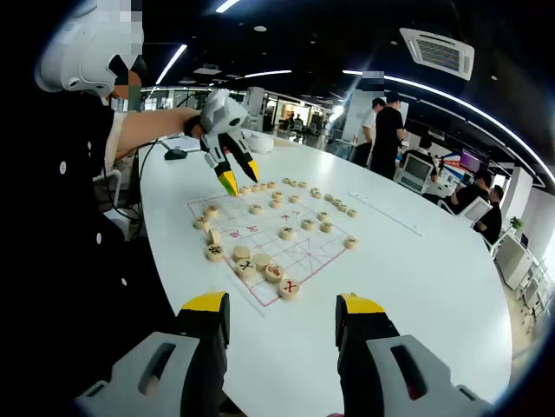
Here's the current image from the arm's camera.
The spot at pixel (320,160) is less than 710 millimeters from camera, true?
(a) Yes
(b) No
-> (b) No
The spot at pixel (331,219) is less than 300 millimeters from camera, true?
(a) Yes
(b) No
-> (b) No
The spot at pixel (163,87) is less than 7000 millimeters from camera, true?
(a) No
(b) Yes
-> (b) Yes
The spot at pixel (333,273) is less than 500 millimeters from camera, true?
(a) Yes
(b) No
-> (a) Yes
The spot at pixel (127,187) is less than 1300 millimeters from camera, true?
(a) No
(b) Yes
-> (b) Yes
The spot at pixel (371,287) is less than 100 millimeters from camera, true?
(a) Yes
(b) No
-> (b) No
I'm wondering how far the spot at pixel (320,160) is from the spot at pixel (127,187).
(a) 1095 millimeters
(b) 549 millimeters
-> (a) 1095 millimeters
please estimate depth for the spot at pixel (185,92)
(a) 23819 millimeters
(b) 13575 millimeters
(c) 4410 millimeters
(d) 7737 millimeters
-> (c) 4410 millimeters
